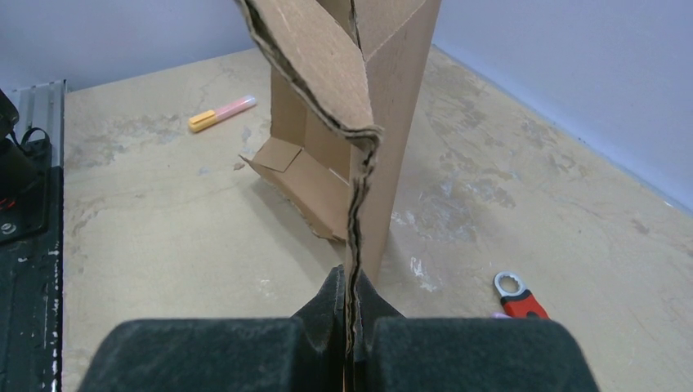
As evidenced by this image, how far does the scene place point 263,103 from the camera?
24.34 inches

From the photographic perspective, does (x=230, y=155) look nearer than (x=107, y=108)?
Yes

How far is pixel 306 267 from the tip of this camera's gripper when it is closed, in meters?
0.262

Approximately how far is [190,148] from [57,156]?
0.648ft

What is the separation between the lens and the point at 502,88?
649 millimetres

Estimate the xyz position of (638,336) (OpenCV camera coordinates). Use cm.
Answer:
(28.0, 13.4, 34.4)

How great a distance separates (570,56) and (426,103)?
22.9 cm

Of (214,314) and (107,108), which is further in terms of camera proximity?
(107,108)

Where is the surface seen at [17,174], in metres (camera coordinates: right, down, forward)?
(-0.433, -0.034, 0.452)

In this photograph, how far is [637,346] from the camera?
13.33 inches

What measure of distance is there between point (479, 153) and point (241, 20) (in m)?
0.551

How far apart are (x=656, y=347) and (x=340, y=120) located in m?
0.428

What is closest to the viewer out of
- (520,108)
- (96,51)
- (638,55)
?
(638,55)

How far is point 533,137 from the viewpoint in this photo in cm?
55.2

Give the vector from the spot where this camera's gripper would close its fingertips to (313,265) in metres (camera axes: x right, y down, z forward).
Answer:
(-0.043, 0.047, 0.254)

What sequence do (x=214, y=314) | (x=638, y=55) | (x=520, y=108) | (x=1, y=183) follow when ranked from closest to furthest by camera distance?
(x=214, y=314) → (x=1, y=183) → (x=638, y=55) → (x=520, y=108)

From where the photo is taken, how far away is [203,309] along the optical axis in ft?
1.209

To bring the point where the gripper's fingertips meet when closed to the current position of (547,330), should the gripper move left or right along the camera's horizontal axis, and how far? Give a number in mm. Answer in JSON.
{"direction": "right", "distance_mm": 21}

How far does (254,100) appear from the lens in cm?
61.1

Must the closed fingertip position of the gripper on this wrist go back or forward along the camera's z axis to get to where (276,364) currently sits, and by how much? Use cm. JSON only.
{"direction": "back", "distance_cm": 11.7}

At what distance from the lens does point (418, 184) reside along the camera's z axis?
486 mm

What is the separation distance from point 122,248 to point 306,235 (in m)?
0.220

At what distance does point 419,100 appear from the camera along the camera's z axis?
619 millimetres

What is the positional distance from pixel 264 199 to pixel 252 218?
0.034 m

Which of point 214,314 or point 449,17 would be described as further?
point 449,17

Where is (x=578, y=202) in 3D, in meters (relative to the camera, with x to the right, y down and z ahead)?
(0.296, 0.001, 0.462)

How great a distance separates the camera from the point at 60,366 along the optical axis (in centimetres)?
33.1
